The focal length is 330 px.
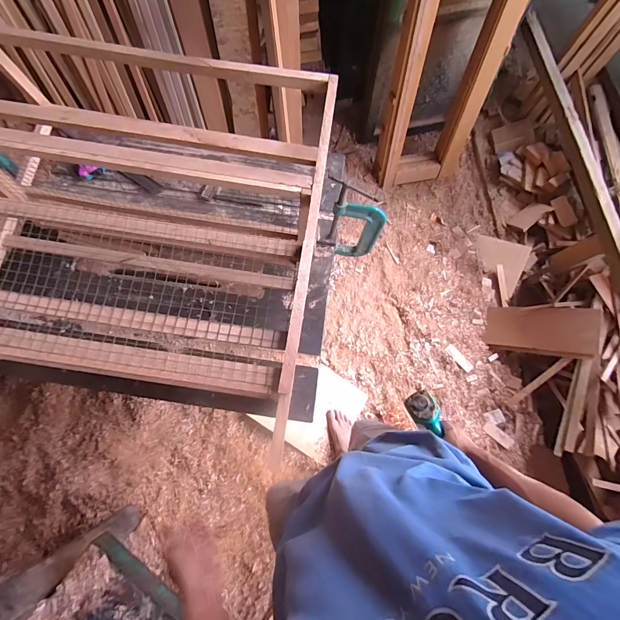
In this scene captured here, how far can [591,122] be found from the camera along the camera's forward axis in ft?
4.807

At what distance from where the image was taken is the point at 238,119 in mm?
1428

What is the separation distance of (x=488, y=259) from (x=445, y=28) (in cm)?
106.2

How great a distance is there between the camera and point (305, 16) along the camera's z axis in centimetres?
137.8

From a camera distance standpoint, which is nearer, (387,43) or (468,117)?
(387,43)

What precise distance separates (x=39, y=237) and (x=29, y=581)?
2.387ft

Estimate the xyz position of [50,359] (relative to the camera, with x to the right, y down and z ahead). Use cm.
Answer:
(-35.1, 6.5, 44.0)

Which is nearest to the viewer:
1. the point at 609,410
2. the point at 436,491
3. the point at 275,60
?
the point at 436,491

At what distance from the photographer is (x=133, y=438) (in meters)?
1.243

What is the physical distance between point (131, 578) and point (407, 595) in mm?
743

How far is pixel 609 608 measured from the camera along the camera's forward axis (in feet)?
0.643

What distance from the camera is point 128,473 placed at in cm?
121.3

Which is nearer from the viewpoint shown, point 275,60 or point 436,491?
point 436,491

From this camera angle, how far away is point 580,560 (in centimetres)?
23.2

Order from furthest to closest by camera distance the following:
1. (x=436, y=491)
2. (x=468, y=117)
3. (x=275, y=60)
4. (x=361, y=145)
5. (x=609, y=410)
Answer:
(x=361, y=145) → (x=468, y=117) → (x=609, y=410) → (x=275, y=60) → (x=436, y=491)

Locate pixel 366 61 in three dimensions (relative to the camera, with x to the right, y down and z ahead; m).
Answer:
(0.268, -1.206, 1.543)

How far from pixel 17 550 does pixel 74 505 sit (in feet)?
0.927

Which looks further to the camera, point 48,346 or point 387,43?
point 387,43

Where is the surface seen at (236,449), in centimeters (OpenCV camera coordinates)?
(-28.2, 51.9, 128.6)

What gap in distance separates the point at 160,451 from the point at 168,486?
0.126 meters

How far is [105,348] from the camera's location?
0.445m

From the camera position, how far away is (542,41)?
4.761ft

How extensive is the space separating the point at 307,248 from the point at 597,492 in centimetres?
146.3
